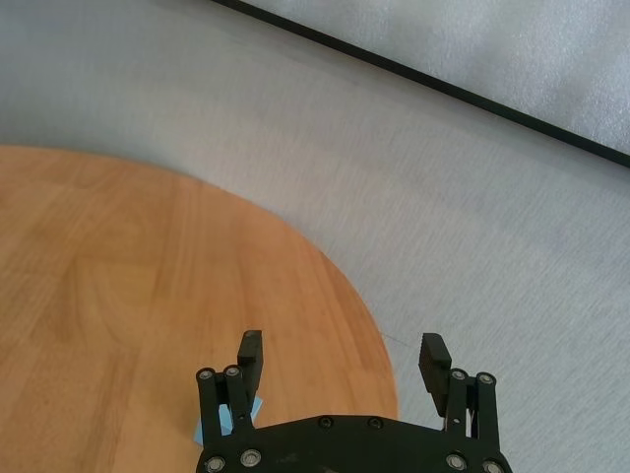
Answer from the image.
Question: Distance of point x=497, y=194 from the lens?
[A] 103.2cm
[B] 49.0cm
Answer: B

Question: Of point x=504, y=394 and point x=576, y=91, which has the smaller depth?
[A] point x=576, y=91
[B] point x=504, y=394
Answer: A

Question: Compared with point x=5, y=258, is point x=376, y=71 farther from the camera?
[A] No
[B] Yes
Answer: B

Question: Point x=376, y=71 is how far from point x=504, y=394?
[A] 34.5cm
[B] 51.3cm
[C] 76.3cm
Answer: B

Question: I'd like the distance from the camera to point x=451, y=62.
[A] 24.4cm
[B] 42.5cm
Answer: B

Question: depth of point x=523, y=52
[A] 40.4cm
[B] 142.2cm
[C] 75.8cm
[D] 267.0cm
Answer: A

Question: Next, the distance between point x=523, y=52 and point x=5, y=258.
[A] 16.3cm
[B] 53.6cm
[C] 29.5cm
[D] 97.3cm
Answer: B

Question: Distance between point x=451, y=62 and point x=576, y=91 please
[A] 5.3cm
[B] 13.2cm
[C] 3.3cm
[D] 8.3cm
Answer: B

